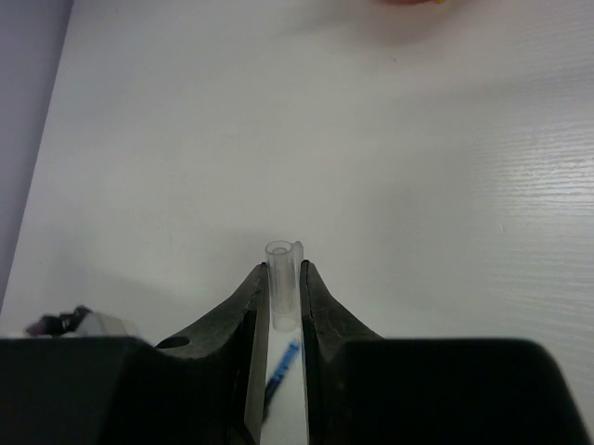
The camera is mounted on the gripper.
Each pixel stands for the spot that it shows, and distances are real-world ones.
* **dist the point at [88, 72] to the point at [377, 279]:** 619 millimeters
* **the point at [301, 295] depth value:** 111 millimeters
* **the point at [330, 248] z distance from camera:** 297 millimeters
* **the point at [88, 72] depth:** 617 millimeters
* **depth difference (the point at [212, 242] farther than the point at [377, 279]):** 103 millimeters
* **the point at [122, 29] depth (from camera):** 577 millimeters
